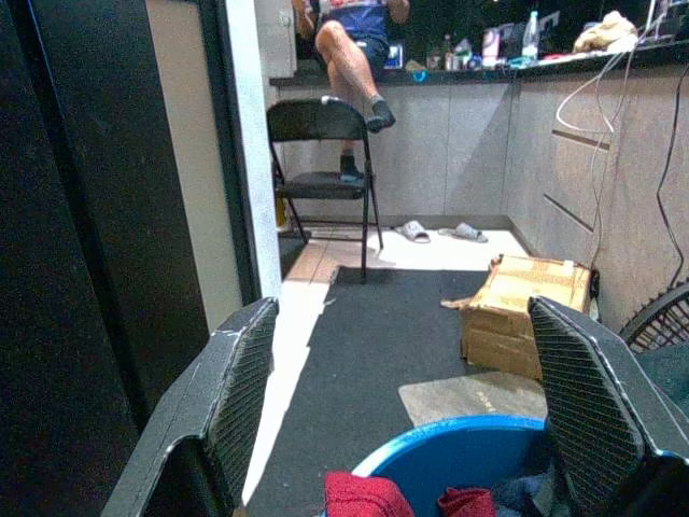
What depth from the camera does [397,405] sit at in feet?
3.652

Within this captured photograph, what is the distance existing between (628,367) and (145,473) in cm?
8.1

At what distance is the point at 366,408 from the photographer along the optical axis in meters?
1.108

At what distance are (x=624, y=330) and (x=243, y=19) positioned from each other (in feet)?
3.326

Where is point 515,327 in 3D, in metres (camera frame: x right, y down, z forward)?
(0.432, 0.178, 1.144)

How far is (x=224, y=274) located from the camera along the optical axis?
1.056 metres

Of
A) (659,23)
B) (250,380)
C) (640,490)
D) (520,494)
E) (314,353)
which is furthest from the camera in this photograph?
(314,353)

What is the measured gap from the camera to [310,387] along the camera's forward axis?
118.9 centimetres

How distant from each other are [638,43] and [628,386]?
1.337 m

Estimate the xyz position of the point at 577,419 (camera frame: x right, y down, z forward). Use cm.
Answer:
(4.4, 3.0, 8.4)

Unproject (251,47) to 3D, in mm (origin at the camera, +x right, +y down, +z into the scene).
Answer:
(-239, -521, 1084)

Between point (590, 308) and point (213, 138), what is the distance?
44.53 inches

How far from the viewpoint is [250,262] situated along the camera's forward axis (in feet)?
3.612

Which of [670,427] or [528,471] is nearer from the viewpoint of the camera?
[670,427]

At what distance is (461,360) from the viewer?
1.278 meters

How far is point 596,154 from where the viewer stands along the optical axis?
4.263ft

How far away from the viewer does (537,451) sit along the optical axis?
0.366 meters

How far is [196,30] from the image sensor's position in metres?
0.903

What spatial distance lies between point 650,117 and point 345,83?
109.2cm

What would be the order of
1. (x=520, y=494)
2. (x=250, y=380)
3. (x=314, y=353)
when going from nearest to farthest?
(x=250, y=380) → (x=520, y=494) → (x=314, y=353)

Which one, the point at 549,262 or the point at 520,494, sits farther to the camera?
the point at 549,262

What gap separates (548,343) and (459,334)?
1.362 metres
